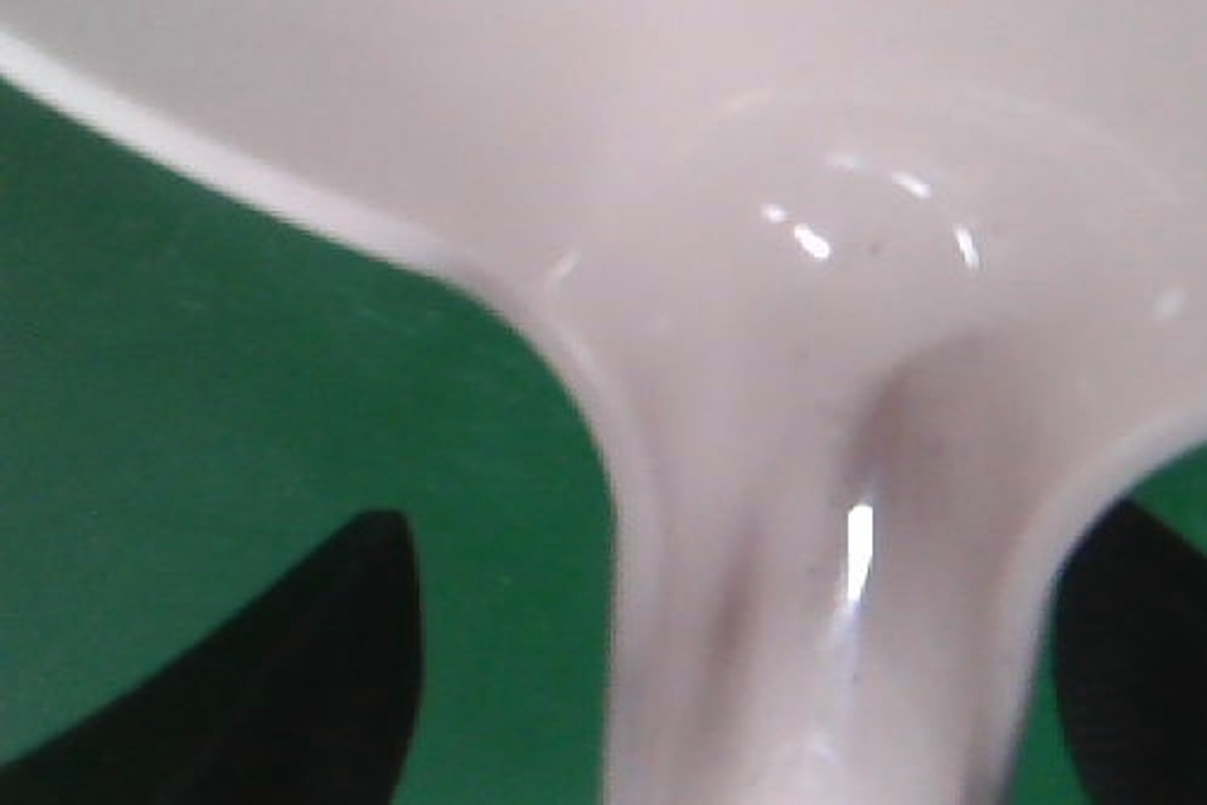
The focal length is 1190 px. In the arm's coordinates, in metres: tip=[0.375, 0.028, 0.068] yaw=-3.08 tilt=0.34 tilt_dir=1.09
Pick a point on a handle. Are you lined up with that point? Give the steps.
Handle: at (815, 680)
Going straight down, the gripper lands at: (741, 583)
Error right in the picture ≈ 0.008 m
Error up in the picture ≈ 0.002 m
Picture right, in the arm's axes = (cos(yaw), sin(yaw)) = (cos(-3.08), sin(-3.08)) = (-0.998, -0.062)
Picture up, in the arm's axes = (-sin(yaw), cos(yaw)) = (0.062, -0.998)
Move = error right × picture right + error up × picture up = 0.008 × (-0.998, -0.062) + 0.002 × (0.062, -0.998) = (-0.008, -0.002) m
New position = tip + move = (0.375, 0.028) + (-0.008, -0.002) = (0.367, 0.026) m
Length of the move = √((-0.008)² + (-0.002)²) = 0.008 m
Lined up (within 0.02 m)? 0.008 < 0.02, so yes
